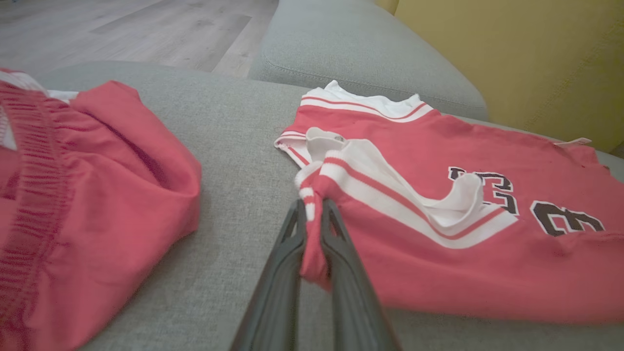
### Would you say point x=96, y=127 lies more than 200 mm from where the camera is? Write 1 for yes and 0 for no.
0

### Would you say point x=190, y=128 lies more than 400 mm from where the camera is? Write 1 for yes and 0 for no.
0

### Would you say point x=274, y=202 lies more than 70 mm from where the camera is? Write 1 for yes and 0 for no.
1

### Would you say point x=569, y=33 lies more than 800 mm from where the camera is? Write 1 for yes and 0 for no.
0

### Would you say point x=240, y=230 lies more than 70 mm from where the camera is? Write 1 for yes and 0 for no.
1

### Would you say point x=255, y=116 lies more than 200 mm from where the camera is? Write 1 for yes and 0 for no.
1

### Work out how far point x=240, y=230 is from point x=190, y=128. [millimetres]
Straight line: 115 mm.

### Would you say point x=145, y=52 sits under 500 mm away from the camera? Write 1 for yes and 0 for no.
0

